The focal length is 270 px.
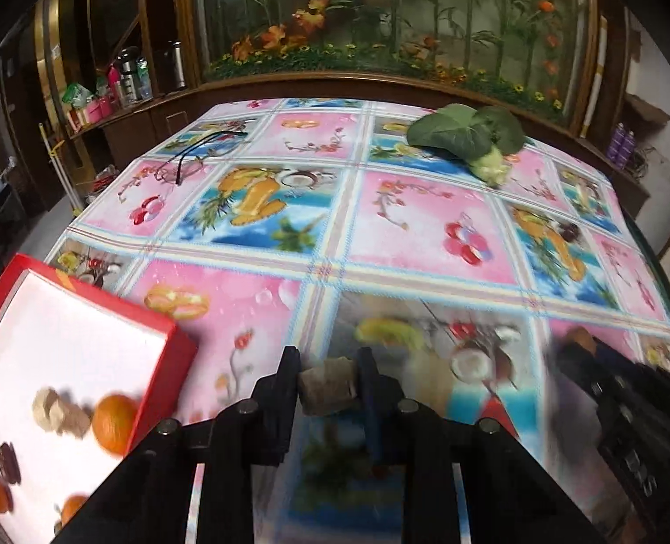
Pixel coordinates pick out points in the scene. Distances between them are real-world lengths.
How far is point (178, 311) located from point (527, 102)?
4.507 ft

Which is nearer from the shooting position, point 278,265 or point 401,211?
point 278,265

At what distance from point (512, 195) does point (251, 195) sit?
0.27m

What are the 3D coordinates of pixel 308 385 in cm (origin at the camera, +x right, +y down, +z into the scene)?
(-1.0, 4.5, 10.1)

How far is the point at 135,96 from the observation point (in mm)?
968

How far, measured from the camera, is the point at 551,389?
111 mm

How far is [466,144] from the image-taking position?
24.4 cm

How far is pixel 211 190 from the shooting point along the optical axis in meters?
0.23

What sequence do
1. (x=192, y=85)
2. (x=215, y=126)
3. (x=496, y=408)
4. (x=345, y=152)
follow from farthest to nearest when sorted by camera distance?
(x=192, y=85)
(x=215, y=126)
(x=345, y=152)
(x=496, y=408)

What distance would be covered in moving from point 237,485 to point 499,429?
0.07 metres

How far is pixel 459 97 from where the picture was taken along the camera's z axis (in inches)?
32.59

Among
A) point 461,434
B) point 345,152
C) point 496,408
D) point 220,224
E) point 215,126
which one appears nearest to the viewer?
point 461,434

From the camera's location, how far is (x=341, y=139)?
308 millimetres

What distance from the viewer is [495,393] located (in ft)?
0.38

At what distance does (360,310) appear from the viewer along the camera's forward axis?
0.488ft

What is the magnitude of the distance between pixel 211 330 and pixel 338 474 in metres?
0.10

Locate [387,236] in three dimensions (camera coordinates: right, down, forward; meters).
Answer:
(0.037, -0.025, 0.190)

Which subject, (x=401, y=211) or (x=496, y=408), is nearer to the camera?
(x=496, y=408)

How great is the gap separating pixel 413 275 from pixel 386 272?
0.058 ft

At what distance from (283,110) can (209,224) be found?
0.878ft

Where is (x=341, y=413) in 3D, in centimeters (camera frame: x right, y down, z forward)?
(0.3, 6.4, 11.2)

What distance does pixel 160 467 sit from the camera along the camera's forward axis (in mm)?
45

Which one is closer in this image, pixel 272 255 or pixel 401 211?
pixel 272 255
